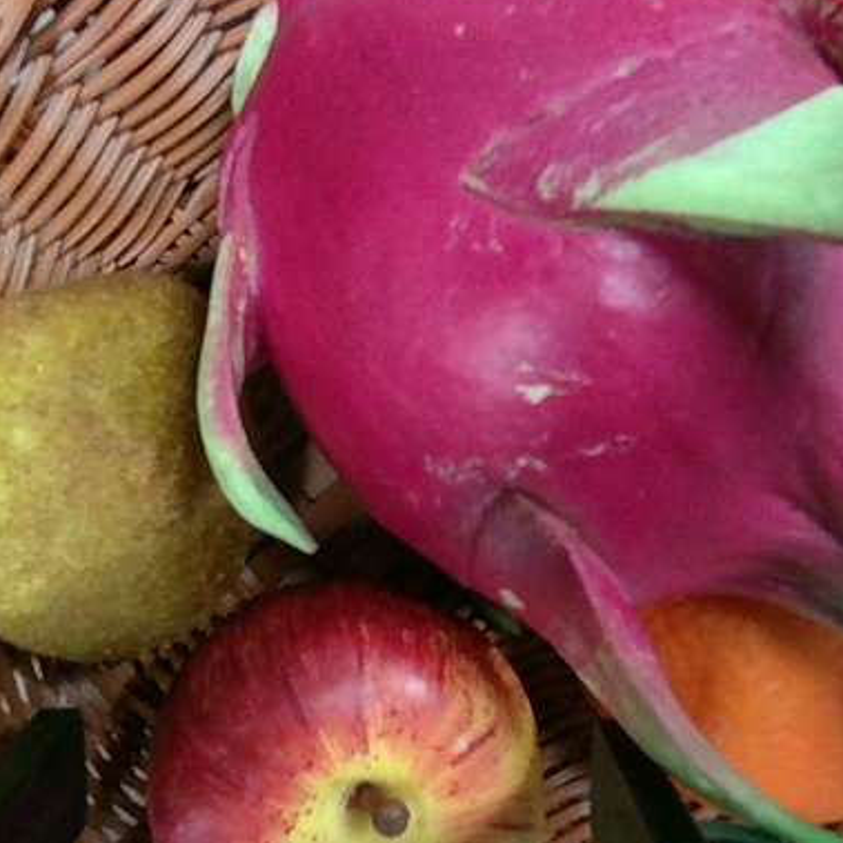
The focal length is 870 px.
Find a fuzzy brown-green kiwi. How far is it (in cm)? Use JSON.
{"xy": [83, 465], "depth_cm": 13.4}
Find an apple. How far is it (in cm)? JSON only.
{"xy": [343, 777], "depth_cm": 13.8}
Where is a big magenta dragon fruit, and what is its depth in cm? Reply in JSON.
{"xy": [566, 299], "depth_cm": 9.9}
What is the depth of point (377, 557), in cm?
19.6
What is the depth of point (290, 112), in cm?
12.0
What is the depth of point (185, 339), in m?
0.146
